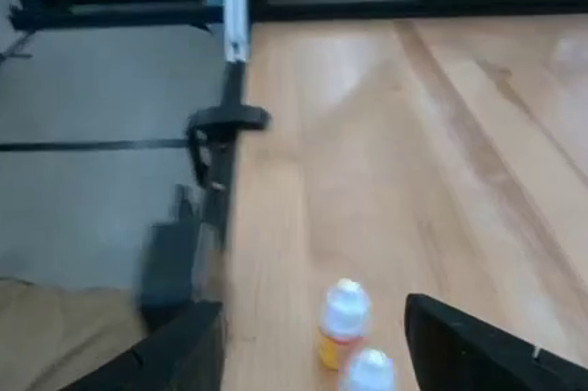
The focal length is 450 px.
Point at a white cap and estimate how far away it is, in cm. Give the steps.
Pixel: (369, 388)
Edges: (340, 382), (394, 382)
Size in the image = 394 − 340 = 54 px
Real size ≈ 1.8 cm
Depth = focal length × real size / size in the image = 450 × 1.8 / 54 = 15.0 cm
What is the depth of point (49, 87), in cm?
218.0
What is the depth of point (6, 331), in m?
0.46
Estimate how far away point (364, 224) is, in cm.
26.1
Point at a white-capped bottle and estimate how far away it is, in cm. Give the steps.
Pixel: (344, 327)
Edges: (322, 320), (366, 330)
Size in the image = √((366 − 322)² + (330 − 320)²) = 45 px
Real size ≈ 1.8 cm
Depth = focal length × real size / size in the image = 450 × 1.8 / 45 = 18.0 cm
